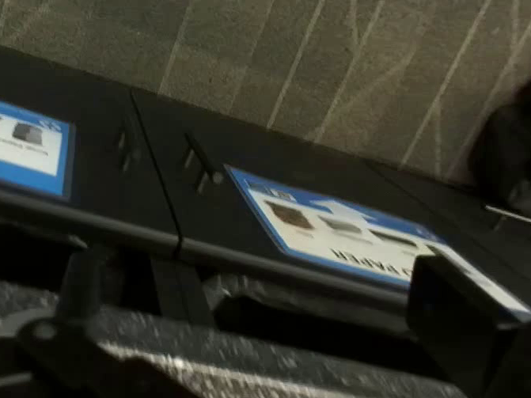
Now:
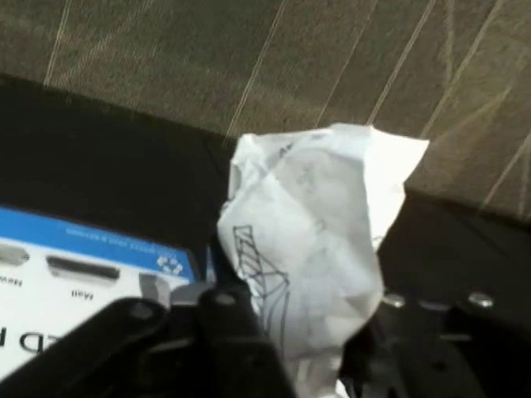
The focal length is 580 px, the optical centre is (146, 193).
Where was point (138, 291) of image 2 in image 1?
[12, 128]
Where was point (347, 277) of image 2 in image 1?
moved
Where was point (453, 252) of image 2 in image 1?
[345, 177]
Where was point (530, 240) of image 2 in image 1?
[438, 189]
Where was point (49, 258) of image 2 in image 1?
out of view
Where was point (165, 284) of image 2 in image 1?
[39, 131]
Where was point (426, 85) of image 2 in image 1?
[336, 49]
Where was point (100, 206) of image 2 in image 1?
[6, 94]
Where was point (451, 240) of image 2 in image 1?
[349, 172]
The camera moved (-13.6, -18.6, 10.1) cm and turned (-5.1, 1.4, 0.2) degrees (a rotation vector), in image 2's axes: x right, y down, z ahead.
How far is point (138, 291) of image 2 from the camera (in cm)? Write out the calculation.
In image 1: (12, 128)
Lens distortion: small
With the camera's turn undone = (12, 128) rotated by (5.1, -1.4, -0.2) degrees = (-5, 75)
Parallax in y = 75 - 291 = -216 px
Pixels from centre = 75 - 193 = -118 px
Depth = (focal length · move down - pixels from centre · move ahead) / parallax = (580 · (-18.6) - (-118) · 10.1) / (-216) = (-10788 - (-1191.8)) / (-216) = -9596.2 / (-216) = 44.4 cm
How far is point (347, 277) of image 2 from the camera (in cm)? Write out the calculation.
In image 1: it moved, so can't triangulate
Depth ≈ 12.7 cm
